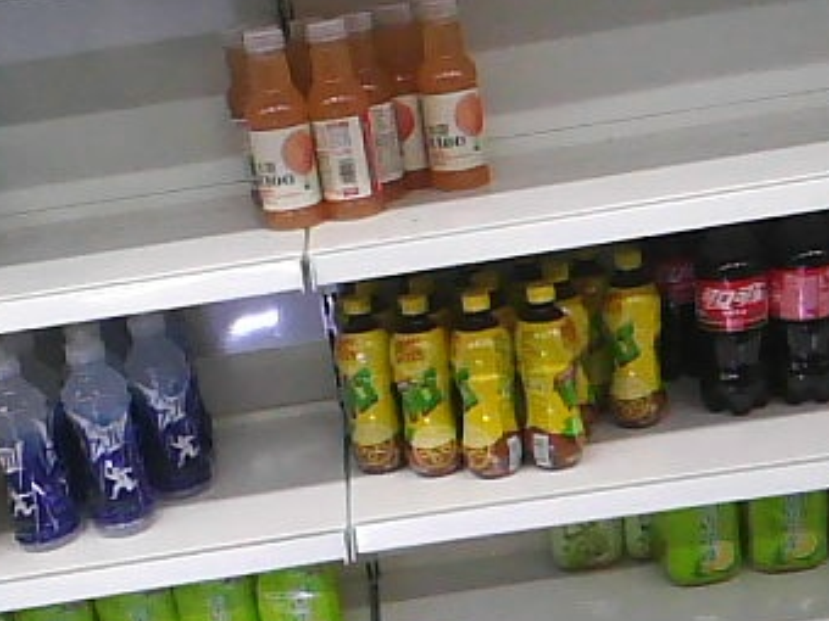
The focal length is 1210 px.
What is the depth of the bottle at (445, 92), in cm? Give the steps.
Physical size: about 6.2 cm
Edges: (422, 96), (480, 88)
Size in pixels = sqrt((480 - 422)^2 + (96 - 88)^2) = 59 px
Depth = focal length * physical size / size in pixels = 1210 * 6.2 / 59 = 127.2 cm
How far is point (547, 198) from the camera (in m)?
1.213
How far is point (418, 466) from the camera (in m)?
1.341
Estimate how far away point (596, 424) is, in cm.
139.1
